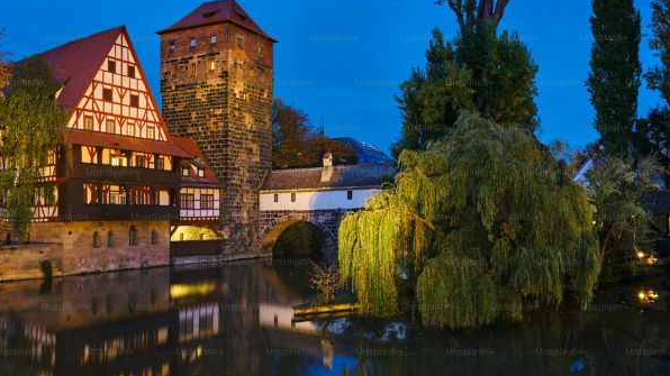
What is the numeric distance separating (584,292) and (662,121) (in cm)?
1855

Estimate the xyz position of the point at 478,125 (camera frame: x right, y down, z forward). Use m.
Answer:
(3.90, -1.71, 15.59)

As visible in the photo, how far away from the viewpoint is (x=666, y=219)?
26549mm

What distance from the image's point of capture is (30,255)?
24.2 m

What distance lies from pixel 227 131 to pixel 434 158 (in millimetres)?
21312

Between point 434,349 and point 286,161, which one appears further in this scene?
point 286,161

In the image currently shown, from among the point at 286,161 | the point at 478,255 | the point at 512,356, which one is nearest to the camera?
the point at 512,356

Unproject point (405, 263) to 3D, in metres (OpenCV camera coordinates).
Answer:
(1.87, 2.01, 15.29)

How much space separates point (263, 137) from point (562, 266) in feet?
83.9

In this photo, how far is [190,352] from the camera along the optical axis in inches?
500

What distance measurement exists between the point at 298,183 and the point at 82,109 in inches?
536

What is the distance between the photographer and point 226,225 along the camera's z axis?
34440 millimetres

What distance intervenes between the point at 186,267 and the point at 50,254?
24.8 feet

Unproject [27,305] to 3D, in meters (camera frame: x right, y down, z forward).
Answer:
(-9.68, 3.71, 18.03)

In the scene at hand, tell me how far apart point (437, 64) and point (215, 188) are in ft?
52.1

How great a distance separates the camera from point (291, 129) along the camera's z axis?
4412 cm

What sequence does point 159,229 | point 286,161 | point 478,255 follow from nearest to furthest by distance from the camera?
point 478,255
point 159,229
point 286,161

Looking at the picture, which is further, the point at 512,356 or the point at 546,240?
the point at 546,240

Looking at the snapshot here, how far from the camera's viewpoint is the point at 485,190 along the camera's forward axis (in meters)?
14.0

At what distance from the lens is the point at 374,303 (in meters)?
14.7

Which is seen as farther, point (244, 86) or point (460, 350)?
point (244, 86)

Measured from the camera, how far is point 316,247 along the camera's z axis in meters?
39.7

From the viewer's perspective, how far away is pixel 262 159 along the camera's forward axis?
121ft
